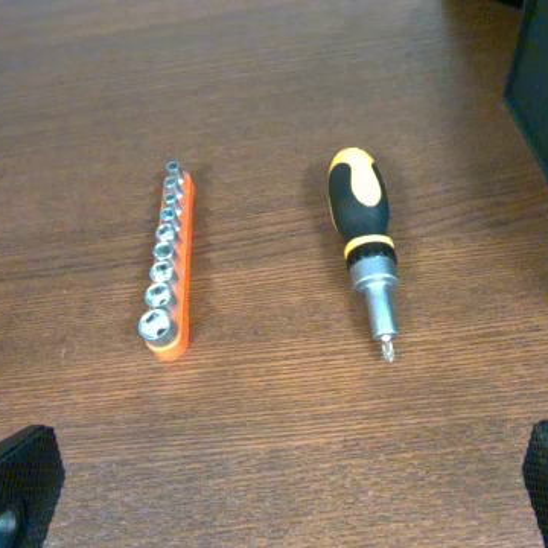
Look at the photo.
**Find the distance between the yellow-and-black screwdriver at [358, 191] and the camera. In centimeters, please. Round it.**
25 cm from the camera.

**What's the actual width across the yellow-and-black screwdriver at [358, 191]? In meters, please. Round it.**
That'd be about 0.02 m.

